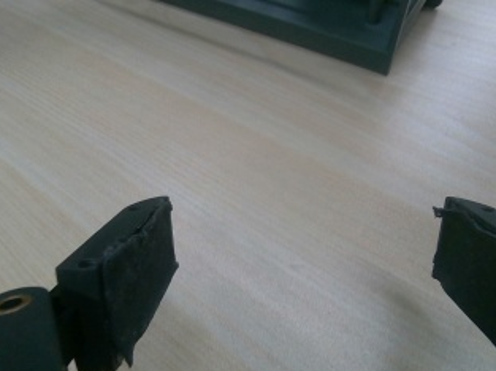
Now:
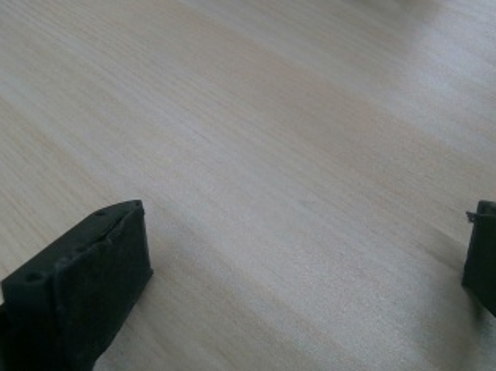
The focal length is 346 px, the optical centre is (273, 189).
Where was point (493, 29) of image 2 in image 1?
[449, 107]
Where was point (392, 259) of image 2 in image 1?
[373, 314]
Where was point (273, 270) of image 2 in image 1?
[267, 329]
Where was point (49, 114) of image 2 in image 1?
[68, 196]
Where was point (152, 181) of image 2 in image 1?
hidden
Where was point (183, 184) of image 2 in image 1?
[185, 254]
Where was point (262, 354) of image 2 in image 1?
out of view
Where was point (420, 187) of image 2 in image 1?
[395, 248]
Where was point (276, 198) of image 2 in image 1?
[268, 263]
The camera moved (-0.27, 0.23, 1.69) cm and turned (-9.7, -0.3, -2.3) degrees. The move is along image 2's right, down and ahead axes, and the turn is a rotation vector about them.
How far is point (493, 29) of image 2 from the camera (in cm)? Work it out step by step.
Match in image 1: (449, 107)
Lens distortion: small
Without the rotation = (449, 107) rotated by (9.7, 0.3, 2.3) degrees = (466, 49)
Shift in x = 466 - 493 = -27 px
Pixels from centre = 466 - 273 = 193 px
Depth = (focal length * move right - pixels from centre * move ahead) / shift = (346 * (-0.27) - 193 * 1.69) / (-27) = (-93.42 - 326.17) / (-27) = -419.59 / (-27) = 15.5 cm
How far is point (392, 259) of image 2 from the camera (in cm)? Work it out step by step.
Match in image 1: (373, 314)
Lens distortion: small
Without the rotation = (373, 314) rotated by (9.7, 0.3, 2.3) degrees = (367, 255)
Shift in x = 367 - 392 = -25 px
Pixels from centre = 367 - 273 = 94 px
Depth = (focal length * move right - pixels from centre * move ahead) / shift = (346 * (-0.27) - 94 * 1.69) / (-25) = (-93.42 - 158.86) / (-25) = -252.28 / (-25) = 10.1 cm
